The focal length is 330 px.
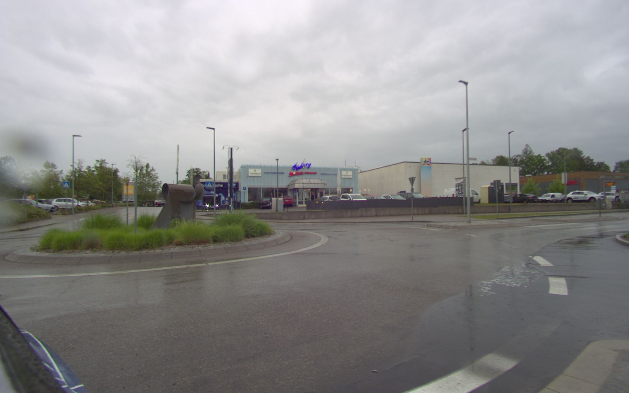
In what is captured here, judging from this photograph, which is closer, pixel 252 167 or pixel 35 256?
pixel 35 256

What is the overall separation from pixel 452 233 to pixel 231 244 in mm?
9151

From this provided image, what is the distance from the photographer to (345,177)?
5153 centimetres

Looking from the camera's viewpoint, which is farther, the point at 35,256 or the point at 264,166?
the point at 264,166

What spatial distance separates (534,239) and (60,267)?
47.2ft

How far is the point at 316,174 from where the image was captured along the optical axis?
5020cm

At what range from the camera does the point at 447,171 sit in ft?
171

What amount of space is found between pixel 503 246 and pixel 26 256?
13935mm

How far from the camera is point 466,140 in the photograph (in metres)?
19.2

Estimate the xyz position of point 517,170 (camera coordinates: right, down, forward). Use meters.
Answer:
(35.85, -4.13, 56.28)

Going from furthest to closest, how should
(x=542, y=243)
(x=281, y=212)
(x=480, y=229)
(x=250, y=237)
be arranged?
(x=281, y=212)
(x=480, y=229)
(x=250, y=237)
(x=542, y=243)

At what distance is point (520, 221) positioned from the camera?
1818 cm

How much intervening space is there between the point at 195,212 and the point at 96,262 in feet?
14.0

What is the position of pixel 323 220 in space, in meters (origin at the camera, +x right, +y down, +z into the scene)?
(1.09, 1.86, 25.12)

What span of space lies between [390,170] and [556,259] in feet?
153

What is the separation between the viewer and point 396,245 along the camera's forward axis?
10.3 metres

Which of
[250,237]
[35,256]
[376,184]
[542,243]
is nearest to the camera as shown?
[35,256]

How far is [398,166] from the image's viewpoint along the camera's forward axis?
51108mm

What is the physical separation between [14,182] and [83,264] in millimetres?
63402

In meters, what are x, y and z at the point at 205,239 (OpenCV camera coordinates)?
(-3.37, 1.40, 10.59)

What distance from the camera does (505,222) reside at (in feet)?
58.6

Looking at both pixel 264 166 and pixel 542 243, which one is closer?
pixel 542 243

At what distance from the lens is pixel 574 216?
19.5 m
